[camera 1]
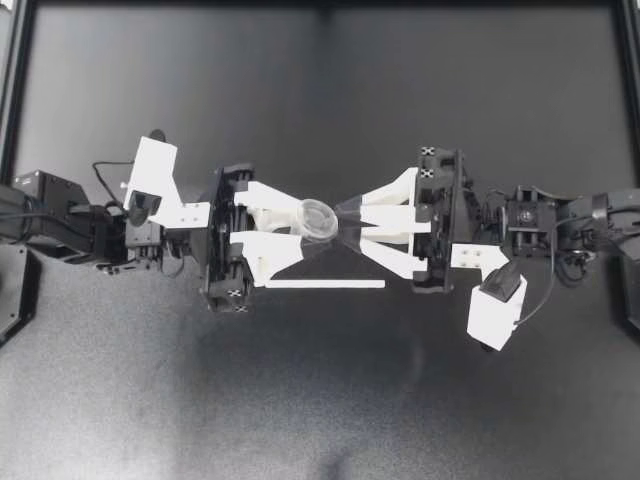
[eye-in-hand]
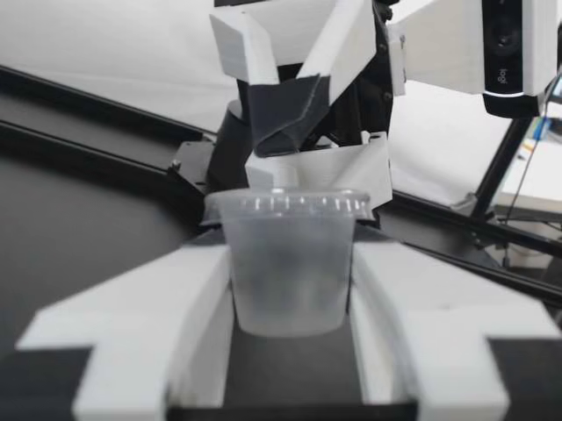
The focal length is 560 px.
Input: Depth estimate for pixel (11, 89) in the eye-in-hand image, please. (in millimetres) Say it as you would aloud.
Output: six hundred eighty-three millimetres
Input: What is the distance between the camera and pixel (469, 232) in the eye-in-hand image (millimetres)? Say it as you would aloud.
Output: seven hundred fifty-two millimetres
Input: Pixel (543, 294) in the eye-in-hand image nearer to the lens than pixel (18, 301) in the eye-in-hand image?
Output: no
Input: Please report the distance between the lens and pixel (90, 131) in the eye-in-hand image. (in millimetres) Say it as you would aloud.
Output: six hundred forty-four millimetres
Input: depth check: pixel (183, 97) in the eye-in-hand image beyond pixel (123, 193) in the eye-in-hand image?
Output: yes
